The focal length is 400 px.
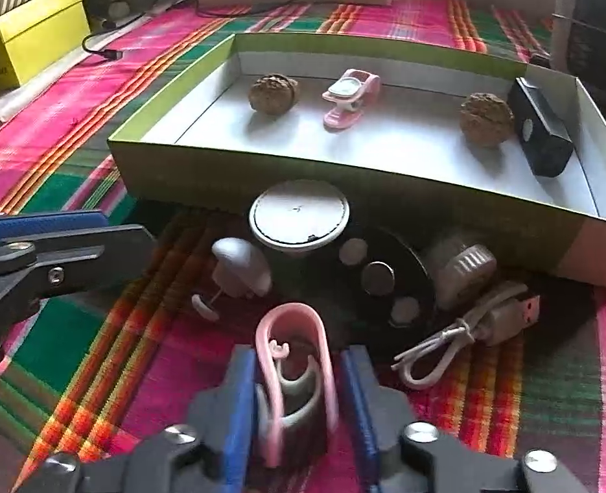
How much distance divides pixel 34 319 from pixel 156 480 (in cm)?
12.9

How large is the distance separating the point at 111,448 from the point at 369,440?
0.091 m

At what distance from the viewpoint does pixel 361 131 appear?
0.217m

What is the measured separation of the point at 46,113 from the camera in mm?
289

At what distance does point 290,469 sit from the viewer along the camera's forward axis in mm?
107

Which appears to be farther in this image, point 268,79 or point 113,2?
point 113,2

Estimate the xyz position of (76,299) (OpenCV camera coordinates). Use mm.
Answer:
(-100, 23, 155)

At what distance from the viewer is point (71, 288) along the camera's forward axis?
9.8 cm

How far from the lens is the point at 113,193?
0.200 metres

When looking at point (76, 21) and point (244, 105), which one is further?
point (76, 21)

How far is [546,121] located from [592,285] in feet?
0.289

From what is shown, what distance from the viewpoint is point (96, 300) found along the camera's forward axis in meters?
0.153

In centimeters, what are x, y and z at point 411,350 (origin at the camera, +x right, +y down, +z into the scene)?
(3.4, 3.2, 11.9)

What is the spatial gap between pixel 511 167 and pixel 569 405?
12.9 centimetres

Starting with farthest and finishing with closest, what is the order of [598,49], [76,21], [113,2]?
1. [113,2]
2. [76,21]
3. [598,49]

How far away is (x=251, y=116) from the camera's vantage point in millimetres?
234

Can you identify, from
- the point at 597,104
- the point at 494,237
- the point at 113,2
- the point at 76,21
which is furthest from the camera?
the point at 113,2

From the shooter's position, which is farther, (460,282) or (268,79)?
(268,79)

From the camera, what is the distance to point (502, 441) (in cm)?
10.6

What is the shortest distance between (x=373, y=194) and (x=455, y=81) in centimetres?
14.8

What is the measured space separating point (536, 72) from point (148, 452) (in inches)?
10.86

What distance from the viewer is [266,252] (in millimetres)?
136

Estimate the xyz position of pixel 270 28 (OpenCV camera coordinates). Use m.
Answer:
(-0.032, -0.221, 0.360)
